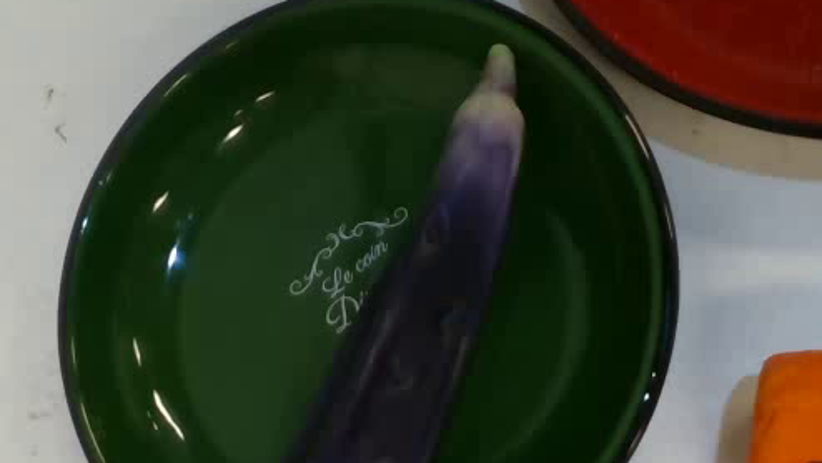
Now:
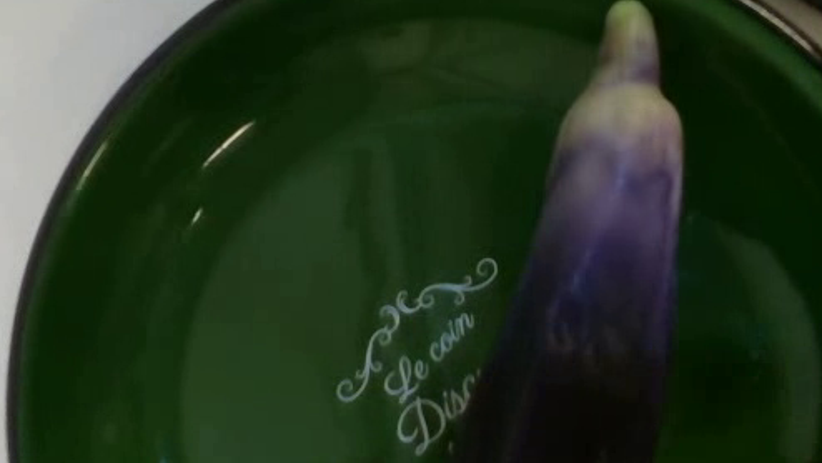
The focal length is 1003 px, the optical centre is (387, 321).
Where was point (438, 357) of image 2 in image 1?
[360, 269]
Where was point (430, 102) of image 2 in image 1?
[378, 102]
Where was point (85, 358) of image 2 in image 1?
[121, 246]
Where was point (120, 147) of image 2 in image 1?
[170, 104]
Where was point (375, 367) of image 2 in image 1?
[317, 273]
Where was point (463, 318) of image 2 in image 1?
[380, 245]
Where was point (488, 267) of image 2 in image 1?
[401, 213]
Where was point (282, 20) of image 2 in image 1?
[288, 36]
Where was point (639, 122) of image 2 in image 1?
[496, 115]
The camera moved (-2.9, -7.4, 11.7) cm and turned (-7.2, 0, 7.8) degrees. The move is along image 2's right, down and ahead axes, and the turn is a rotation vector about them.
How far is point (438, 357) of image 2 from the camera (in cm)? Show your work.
In image 1: (360, 269)
Lens distortion: small
With the camera's turn undone = (360, 269) rotated by (7.2, 0, -7.8) degrees = (344, 146)
Disparity in y = 146 − 357 = -211 px
Pixels from centre = 146 − 321 = -175 px
Depth = (focal length × move down − pixels from centre × move ahead) / disparity = (1003 × (-7.4) − (-175) × 11.7) / (-211) = (-7422.2 − (-2047.5)) / (-211) = -5374.7 / (-211) = 25.5 cm
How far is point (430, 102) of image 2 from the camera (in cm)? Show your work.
In image 1: (378, 102)
Lens distortion: small
With the camera's turn undone = (378, 102) rotated by (7.2, 0, -7.8) degrees = (338, -31)
Disparity in y = -31 − 102 = -133 px
Pixels from centre = -31 − 321 = -352 px
Depth = (focal length × move down − pixels from centre × move ahead) / disparity = (1003 × (-7.4) − (-352) × 11.7) / (-133) = (-7422.2 − (-4118.4)) / (-133) = -3303.8 / (-133) = 24.8 cm
